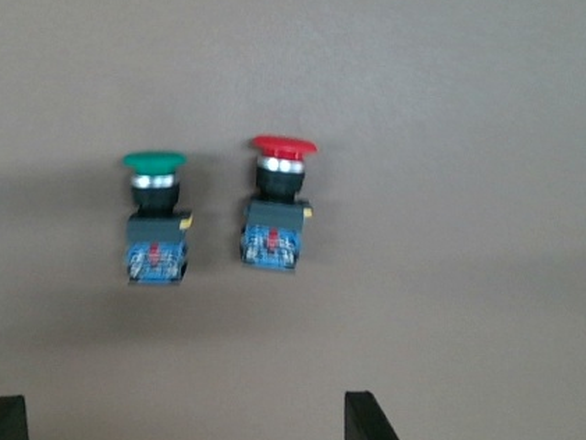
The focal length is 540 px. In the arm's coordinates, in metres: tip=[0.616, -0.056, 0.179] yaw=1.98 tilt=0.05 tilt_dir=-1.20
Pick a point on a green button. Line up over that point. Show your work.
Green button: at (156, 219)
Spot straight below the gripper: (217, 265)
Gap right in the image ≈ -0.035 m
Gap up in the image ≈ 0.034 m
Image right, in the arm's axes = (cos(yaw), sin(yaw)) = (cos(1.98), sin(1.98)) = (-0.398, 0.917)
Image up, in the arm's axes = (-sin(yaw), cos(yaw)) = (-0.917, -0.398)
Move = gap right × image right + gap up × image up = -0.035 × (-0.398, 0.917) + 0.034 × (-0.917, -0.398) = (-0.017, -0.046) m
Target = tip + move = (0.616, -0.056) + (-0.017, -0.046) = (0.599, -0.102) m
Distance to move = √((-0.017)² + (-0.046)²) = 0.049 m
Lined up before the move (within 0.02 m)? 0.049 ≥ 0.02, so no
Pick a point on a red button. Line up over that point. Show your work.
Red button: at (277, 205)
Spot straight below the gripper: (217, 265)
Gap right in the image ≈ 0.038 m
Gap up in the image ≈ 0.041 m
Image right, in the arm's axes = (cos(yaw), sin(yaw)) = (cos(1.98), sin(1.98)) = (-0.398, 0.917)
Image up, in the arm's axes = (-sin(yaw), cos(yaw)) = (-0.917, -0.398)
Move = gap right × image right + gap up × image up = 0.038 × (-0.398, 0.917) + 0.041 × (-0.917, -0.398) = (-0.053, 0.019) m
Target = tip + move = (0.616, -0.056) + (-0.053, 0.019) = (0.563, -0.037) m
Distance to move = √((-0.053)² + 0.019²) = 0.056 m
Lined up before the move (within 0.02 m)? 0.056 ≥ 0.02, so no
